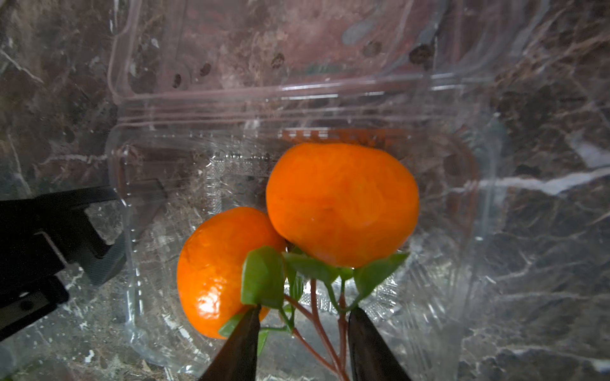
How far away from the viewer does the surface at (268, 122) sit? 14.1 cm
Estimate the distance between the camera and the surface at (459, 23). 10.0 cm
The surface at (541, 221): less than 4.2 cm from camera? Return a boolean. False
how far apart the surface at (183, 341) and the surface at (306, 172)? 21.5 cm
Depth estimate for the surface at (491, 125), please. 10.2 cm
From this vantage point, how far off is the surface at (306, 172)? 9.5 cm
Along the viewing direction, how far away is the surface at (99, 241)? 15.1 cm
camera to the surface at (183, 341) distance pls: 20.7 cm
